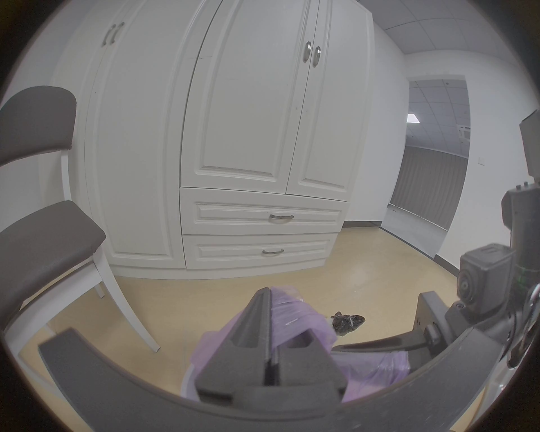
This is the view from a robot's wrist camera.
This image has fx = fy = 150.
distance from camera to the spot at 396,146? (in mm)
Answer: Close to 1466 millimeters.
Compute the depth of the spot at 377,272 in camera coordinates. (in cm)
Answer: Close to 88.6 centimeters.
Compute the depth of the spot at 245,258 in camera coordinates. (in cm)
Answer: The camera is 65.7 centimeters from the spot at 245,258.
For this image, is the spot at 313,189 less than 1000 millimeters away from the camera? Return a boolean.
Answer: true
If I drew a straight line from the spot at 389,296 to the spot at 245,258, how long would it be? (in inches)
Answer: roughly 35.2 inches
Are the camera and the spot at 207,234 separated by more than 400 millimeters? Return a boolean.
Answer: true
